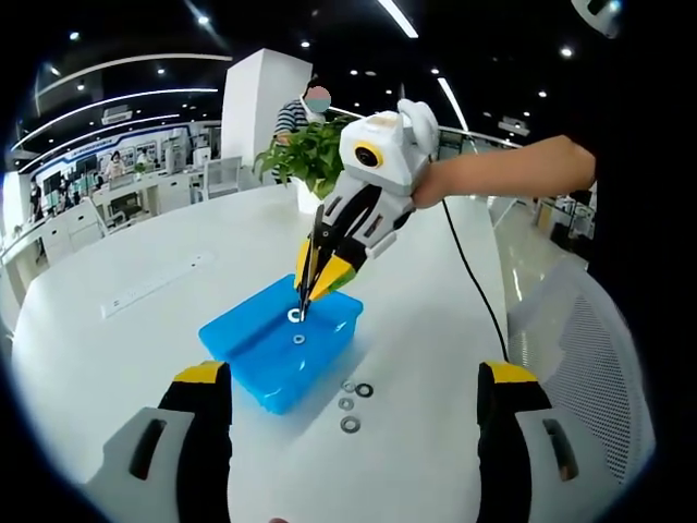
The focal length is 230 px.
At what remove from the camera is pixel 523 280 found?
81.16 inches

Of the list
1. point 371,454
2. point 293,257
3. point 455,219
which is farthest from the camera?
point 455,219

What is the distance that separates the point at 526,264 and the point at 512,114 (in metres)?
3.623

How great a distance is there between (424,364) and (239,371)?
222 mm

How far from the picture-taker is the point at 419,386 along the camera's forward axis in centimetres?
22.9

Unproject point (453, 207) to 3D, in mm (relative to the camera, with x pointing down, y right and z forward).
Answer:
(-297, 549, 1141)

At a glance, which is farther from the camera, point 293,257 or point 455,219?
point 455,219

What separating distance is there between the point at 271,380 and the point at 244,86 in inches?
143.78

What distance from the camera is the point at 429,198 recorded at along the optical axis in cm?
23.3

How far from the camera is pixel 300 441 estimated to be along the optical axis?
0.529 feet

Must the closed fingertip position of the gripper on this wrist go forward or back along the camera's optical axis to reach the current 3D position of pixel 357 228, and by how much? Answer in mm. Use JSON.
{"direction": "forward", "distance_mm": 94}

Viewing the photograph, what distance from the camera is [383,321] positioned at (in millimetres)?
328

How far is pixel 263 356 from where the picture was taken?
0.804 feet

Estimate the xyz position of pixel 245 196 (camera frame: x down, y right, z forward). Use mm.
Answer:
(-309, -504, 971)

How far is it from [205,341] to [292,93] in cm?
370.4

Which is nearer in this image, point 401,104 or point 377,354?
point 401,104

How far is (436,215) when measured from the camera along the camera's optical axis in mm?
931

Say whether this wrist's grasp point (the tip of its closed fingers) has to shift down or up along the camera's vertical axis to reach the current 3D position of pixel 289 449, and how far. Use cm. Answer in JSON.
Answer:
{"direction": "down", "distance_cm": 11.2}

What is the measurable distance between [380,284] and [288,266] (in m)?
0.184

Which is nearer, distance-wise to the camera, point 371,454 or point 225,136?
point 371,454

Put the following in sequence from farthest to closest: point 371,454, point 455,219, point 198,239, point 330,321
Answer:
point 455,219, point 198,239, point 330,321, point 371,454

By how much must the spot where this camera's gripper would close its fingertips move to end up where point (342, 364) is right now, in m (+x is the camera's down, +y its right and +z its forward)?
(0.062, -0.015, 0.138)

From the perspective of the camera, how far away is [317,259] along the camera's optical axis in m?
0.215

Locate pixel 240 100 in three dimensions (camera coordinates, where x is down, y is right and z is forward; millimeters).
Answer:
(-2326, -1620, 2415)

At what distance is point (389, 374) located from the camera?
244mm

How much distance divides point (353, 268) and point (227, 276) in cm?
30.5

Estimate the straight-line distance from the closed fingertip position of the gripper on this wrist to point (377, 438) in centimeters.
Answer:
12.4
